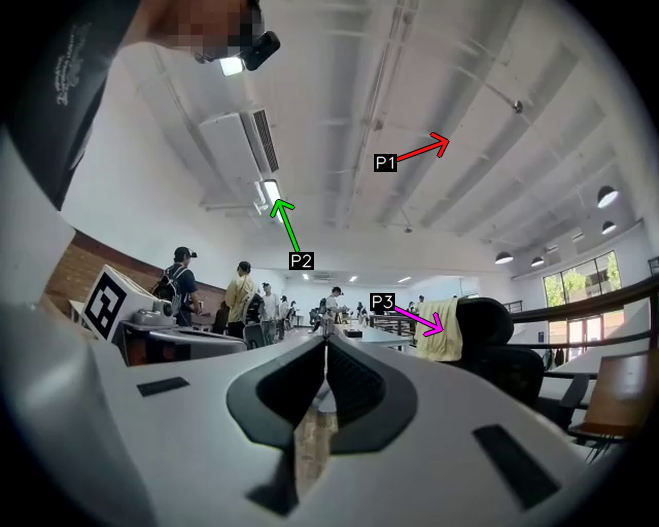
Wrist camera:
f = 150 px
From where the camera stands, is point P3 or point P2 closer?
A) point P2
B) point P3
B)
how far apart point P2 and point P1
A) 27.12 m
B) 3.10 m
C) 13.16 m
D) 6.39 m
B)
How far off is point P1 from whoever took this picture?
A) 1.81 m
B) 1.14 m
A)
